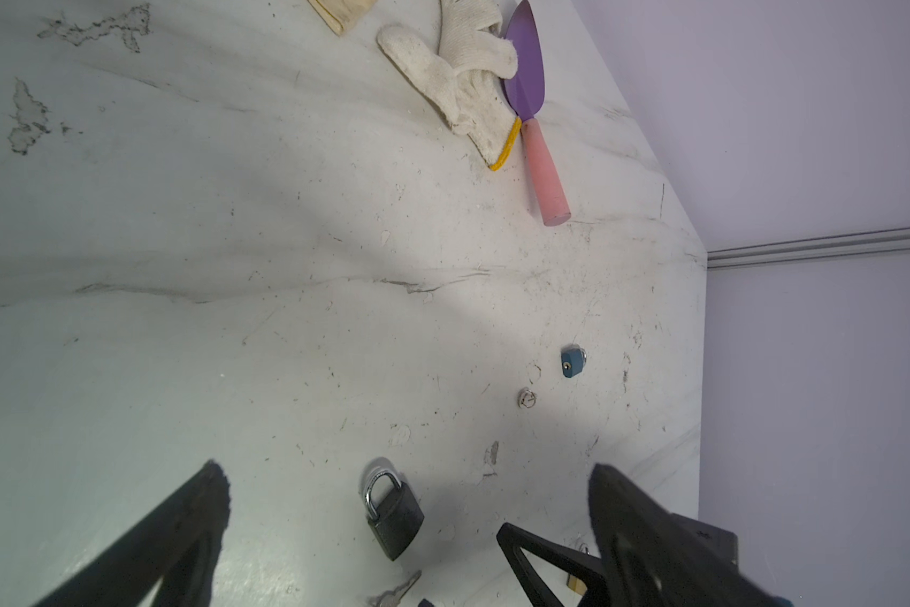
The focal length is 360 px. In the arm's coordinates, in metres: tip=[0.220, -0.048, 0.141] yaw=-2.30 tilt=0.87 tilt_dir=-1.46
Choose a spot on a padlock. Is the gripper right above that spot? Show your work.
Padlock: pixel (395, 518)
Where the gripper would land: (259, 410)
Gap right in the picture ≈ 0.083 m
Gap up in the picture ≈ -0.071 m
Picture right, in the arm's axes = (cos(yaw), sin(yaw)) = (cos(-2.30), sin(-2.30)) = (-0.666, -0.746)
Picture up, in the arm's axes = (-sin(yaw), cos(yaw)) = (0.746, -0.666)
Move = gap right × picture right + gap up × picture up = 0.083 × (-0.666, -0.746) + (-0.071) × (0.746, -0.666) = (-0.108, -0.015) m
Target = tip + move = (0.220, -0.048) + (-0.108, -0.015) = (0.112, -0.063) m
Length of the move = √((-0.108)² + (-0.015)²) = 0.109 m
Lined up (within 0.02 m)? 0.109 ≥ 0.02, so no
